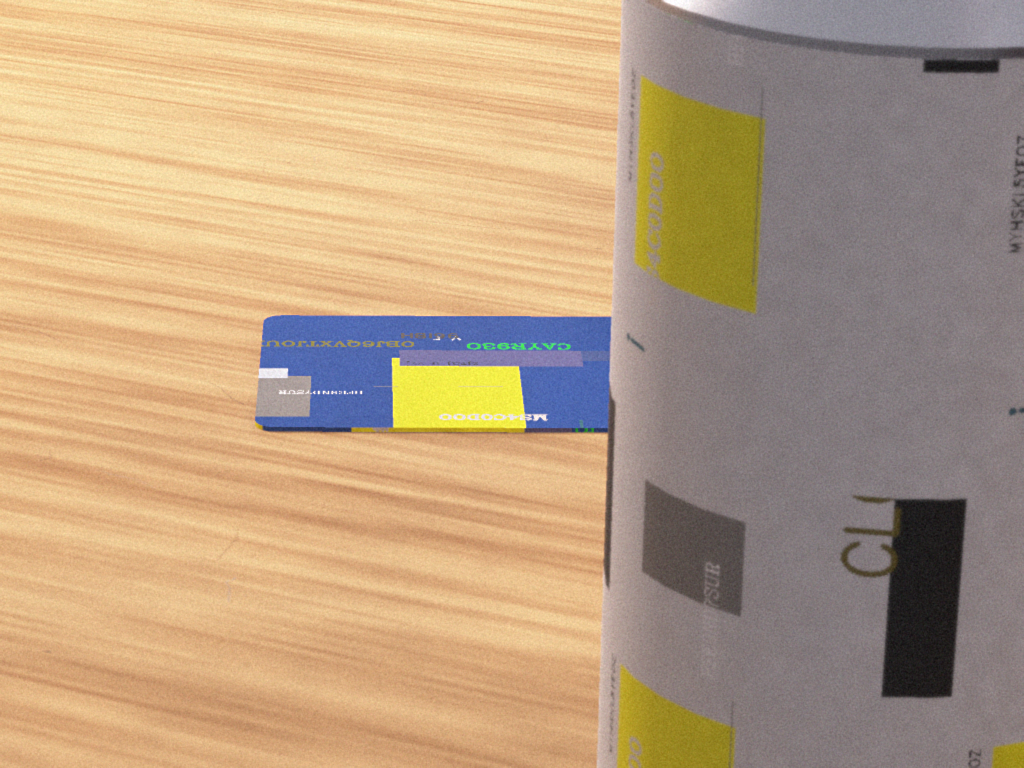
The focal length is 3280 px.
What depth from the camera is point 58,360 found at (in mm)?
569

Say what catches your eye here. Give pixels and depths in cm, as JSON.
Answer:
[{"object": "card", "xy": [434, 374], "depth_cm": 56.4}]

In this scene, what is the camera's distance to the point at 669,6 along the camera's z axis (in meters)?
0.289

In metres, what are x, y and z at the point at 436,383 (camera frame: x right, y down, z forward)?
(-0.013, 0.000, 0.560)

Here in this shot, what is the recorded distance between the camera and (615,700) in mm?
319

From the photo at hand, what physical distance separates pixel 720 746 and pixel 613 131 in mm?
408

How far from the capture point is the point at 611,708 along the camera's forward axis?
32.1 cm

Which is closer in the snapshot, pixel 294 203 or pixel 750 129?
pixel 750 129

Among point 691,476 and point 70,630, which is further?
point 70,630

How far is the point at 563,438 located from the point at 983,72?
26.7cm

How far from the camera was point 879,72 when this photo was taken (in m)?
0.278

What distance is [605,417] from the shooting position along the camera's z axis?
1.793ft

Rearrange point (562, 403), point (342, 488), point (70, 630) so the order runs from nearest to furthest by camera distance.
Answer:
point (70, 630) < point (342, 488) < point (562, 403)

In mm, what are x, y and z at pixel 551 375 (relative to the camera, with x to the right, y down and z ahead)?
(7, -1, 564)

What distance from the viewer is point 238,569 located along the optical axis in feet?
1.603

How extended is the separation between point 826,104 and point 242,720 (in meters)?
0.188

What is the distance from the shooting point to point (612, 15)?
79.5 cm

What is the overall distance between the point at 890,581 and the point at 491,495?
0.226 meters
